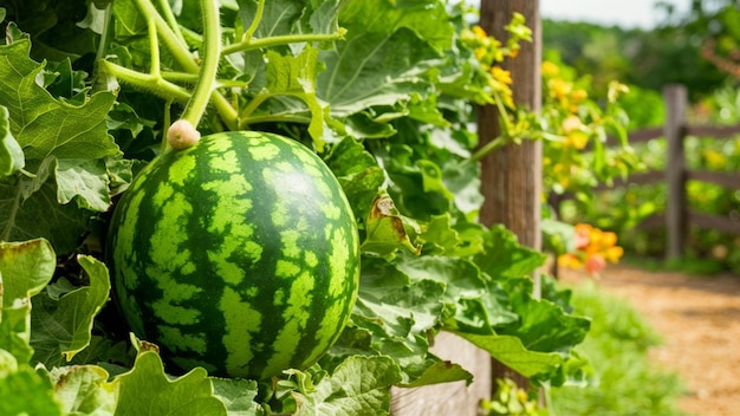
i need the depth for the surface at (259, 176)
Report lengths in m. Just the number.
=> 1.236
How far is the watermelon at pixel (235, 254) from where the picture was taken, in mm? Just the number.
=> 1225
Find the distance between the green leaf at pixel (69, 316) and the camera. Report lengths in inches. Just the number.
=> 48.0
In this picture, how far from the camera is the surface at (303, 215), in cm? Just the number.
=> 123.6
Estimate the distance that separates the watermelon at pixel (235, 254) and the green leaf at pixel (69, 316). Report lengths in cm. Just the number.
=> 16.7
